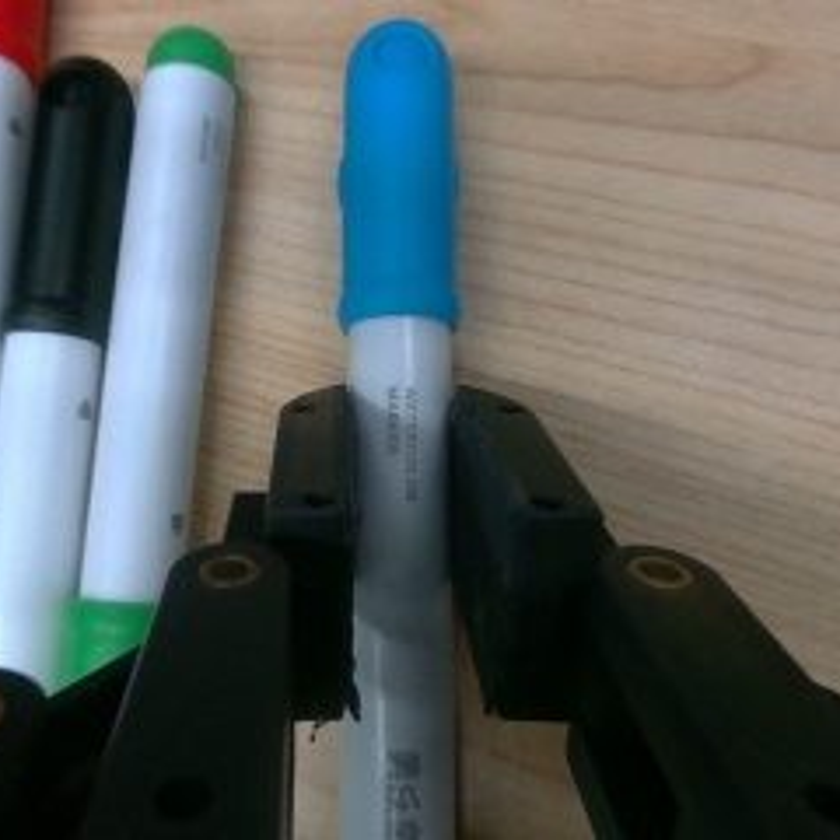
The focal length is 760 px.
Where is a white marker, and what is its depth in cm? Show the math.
Position in the image: (183, 120)
Edges: (108, 352), (205, 365)
Span in pixels = √((205 - 108)² + (365 - 352)²) = 98 px
True span ≈ 1.4 cm
Distance = focal length × true span / span in pixels = 760 × 1.4 / 98 = 10.9 cm
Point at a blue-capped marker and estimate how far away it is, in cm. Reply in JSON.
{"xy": [400, 183], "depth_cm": 9.3}
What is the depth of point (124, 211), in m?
0.119
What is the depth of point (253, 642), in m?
0.061
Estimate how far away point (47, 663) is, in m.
0.106
